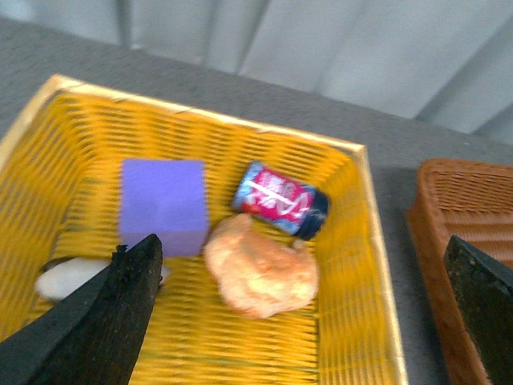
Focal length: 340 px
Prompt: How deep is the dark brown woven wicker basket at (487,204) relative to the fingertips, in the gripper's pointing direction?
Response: Roughly 10.6 inches ahead of the tips.

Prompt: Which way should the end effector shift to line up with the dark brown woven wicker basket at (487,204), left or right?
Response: Confirmed: right.

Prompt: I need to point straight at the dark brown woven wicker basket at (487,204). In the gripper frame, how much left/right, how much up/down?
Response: You'd move 10.2 inches right and 6.3 inches down.

